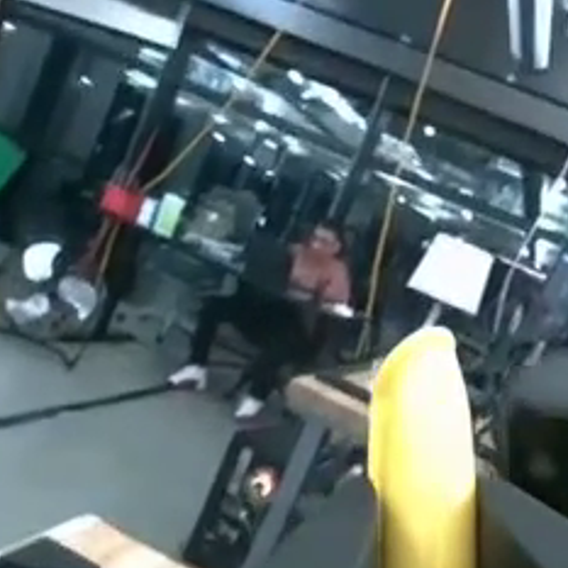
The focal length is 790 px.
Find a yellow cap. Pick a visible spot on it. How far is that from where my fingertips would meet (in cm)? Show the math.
Where the fingertips would meet: at (432, 521), depth ≈ 11.0 cm
Yellow cap: at (420, 415), depth ≈ 10.3 cm
Ahead = object depth - fingertip depth = 10.3 - 11.0 = -0.7 cm
Right of the fingertips ≈ -0.2 cm
Down from the fingertips ≈ -1.5 cm
Straight-line distance = √(ahead² + right² + down²) = √((-0.7)² + (-0.2)² + (-1.5)²) = 1.7 cm
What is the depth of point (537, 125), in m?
4.345
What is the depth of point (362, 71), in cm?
446.9
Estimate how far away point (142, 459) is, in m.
3.340
